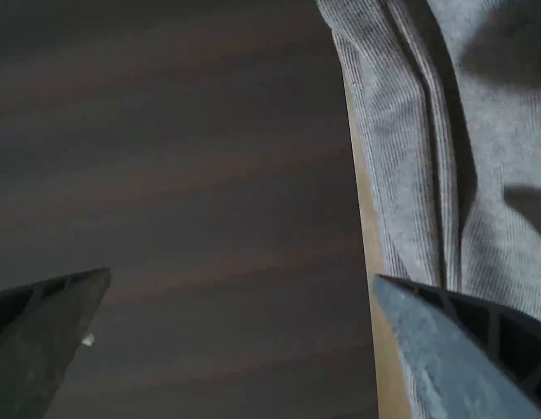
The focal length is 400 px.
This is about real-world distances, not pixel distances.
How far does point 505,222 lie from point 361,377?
991 millimetres

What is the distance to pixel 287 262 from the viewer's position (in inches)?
34.14

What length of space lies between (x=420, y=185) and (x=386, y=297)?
0.185 feet

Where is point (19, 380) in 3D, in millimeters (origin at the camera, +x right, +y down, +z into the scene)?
(-47, 34, 72)

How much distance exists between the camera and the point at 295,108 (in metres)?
0.760

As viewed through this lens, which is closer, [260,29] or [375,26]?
[375,26]

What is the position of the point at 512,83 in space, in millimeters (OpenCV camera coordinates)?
(71, -35, 111)

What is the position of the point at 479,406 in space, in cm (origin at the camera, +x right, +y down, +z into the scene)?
(3.8, 3.6, 7.2)

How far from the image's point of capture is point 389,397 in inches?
13.62

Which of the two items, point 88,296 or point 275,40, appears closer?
point 88,296

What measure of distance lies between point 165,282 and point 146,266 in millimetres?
53

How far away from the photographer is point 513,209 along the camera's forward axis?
0.126m

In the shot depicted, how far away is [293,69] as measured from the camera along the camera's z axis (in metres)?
0.734

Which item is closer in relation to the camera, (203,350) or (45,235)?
(45,235)

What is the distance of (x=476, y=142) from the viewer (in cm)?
13.4

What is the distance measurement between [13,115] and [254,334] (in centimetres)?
67.3

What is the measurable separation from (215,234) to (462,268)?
0.688 meters

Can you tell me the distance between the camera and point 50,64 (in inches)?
25.62

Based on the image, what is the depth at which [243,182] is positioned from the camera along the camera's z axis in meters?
0.789

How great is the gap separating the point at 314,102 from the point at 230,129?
17.2cm

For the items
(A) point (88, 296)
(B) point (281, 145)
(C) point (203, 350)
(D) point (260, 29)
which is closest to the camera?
(A) point (88, 296)

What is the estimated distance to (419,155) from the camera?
0.148 metres

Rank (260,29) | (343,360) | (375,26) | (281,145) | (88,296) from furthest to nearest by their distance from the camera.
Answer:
(343,360) → (281,145) → (260,29) → (375,26) → (88,296)
